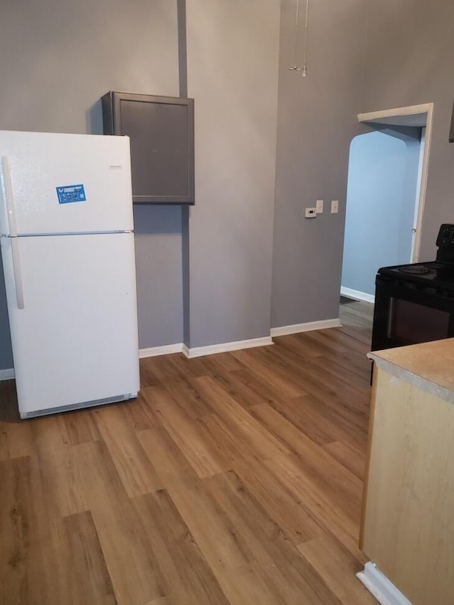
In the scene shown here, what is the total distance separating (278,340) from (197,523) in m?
2.43

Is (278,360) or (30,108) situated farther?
(278,360)

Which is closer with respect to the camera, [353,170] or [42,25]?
[42,25]

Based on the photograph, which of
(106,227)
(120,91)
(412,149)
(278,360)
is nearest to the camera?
(106,227)

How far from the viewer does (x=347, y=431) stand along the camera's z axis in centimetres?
276

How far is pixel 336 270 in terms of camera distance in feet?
15.1

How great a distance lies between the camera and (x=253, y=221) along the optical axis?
387cm

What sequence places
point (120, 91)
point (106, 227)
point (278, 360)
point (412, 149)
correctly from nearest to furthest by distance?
point (106, 227), point (120, 91), point (278, 360), point (412, 149)

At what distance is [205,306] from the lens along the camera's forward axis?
12.6 ft

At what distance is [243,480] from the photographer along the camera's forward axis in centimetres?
230

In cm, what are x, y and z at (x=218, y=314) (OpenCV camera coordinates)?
(-7, 10, 391)

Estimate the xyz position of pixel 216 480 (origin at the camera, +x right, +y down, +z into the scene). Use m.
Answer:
(-0.05, 0.86, 2.29)

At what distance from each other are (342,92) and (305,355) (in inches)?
91.9

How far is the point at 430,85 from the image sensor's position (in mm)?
3501

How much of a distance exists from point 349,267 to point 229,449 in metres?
3.89

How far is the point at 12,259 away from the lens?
8.41 feet

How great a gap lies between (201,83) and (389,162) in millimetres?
2614

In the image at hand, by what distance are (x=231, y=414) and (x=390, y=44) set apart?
3.24 metres

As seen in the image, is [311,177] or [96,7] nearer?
[96,7]

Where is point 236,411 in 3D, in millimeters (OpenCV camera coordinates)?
(60, 687, 2987)

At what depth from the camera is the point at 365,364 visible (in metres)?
3.79

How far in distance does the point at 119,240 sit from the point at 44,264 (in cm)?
44

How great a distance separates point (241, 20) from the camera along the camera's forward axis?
3440 millimetres
